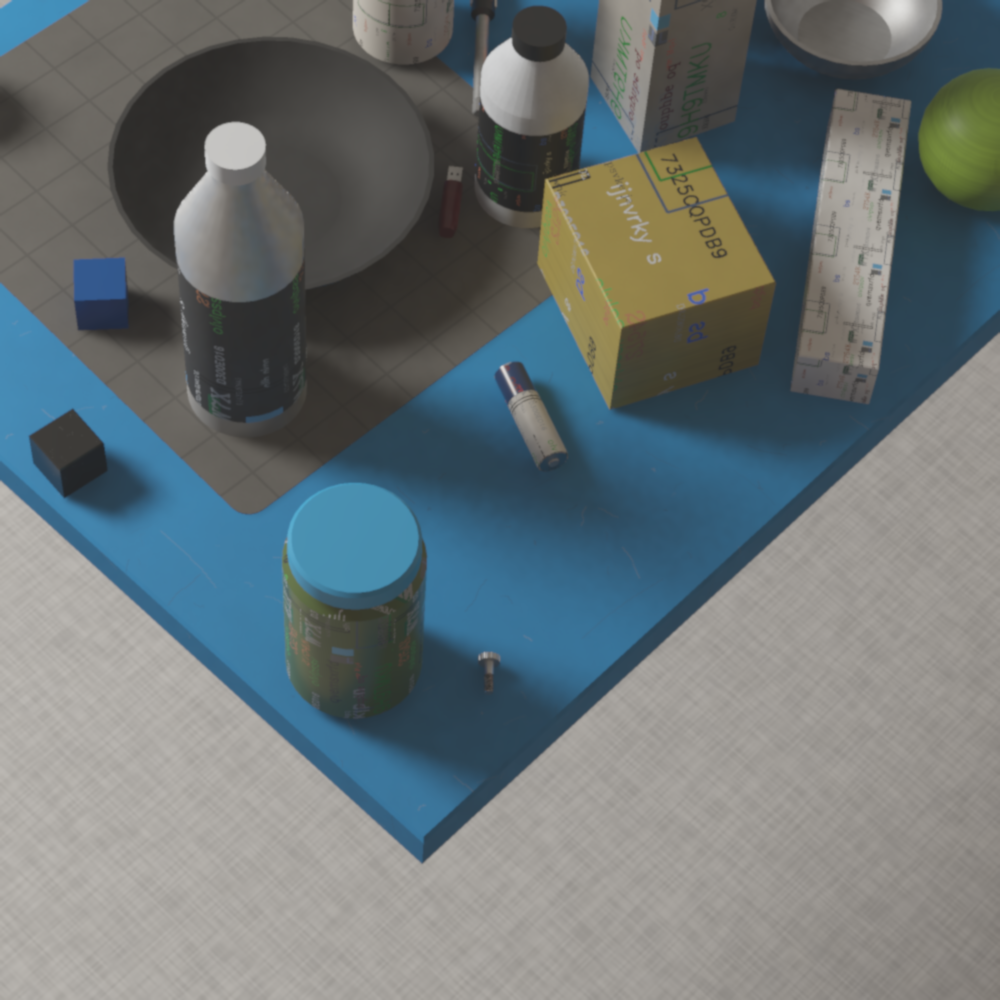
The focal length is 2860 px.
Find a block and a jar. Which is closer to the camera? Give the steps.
Block: at (68, 453), depth ≈ 155.1 cm
Jar: at (354, 600), depth ≈ 140.1 cm
Comparison: 140.1 < 155.1
Answer: jar
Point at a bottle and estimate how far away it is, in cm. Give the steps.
Position in the image: (242, 290)
Edge pixels: (178, 282), (304, 277)
Size in pixels = √((304 − 178)² + (282 − 277)²) = 126 px
Physical size ≈ 6.6 cm
Distance = focal length × physical size / size in pixels = 2860 × 6.6 / 126 = 149.8 cm
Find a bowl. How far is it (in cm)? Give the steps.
Position in the image: (310, 134)
Edge pixels: (113, 132), (430, 186)
Size in pixels = √((430 − 113)² + (186 − 132)²) = 322 px
Physical size ≈ 18.6 cm
Distance = focal length × physical size / size in pixels = 2860 × 18.6 / 322 = 165.2 cm
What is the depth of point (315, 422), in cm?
160.3
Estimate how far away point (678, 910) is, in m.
2.46
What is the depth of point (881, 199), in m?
1.66
